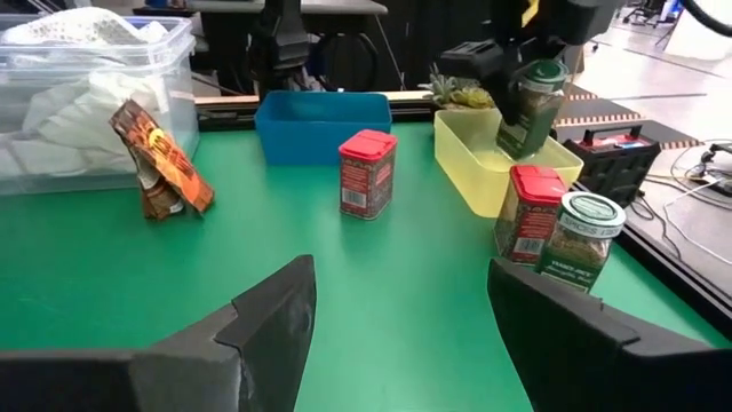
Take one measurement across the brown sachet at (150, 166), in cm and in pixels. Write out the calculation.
Real size: about 11.7 cm
Opposite edges: (112, 117), (182, 207)
Size in pixels = sqrt((182 - 112)^2 + (207 - 117)^2) = 114 px
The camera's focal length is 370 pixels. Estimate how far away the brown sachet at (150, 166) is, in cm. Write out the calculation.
Depth = focal length * real size / size in pixels = 370 * 11.7 / 114 = 38.0 cm
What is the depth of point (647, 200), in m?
2.060
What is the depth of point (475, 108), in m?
0.563
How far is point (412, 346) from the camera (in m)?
0.295
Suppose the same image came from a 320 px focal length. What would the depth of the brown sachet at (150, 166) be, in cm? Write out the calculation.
Depth = focal length * real size / size in pixels = 320 * 11.7 / 114 = 32.8 cm
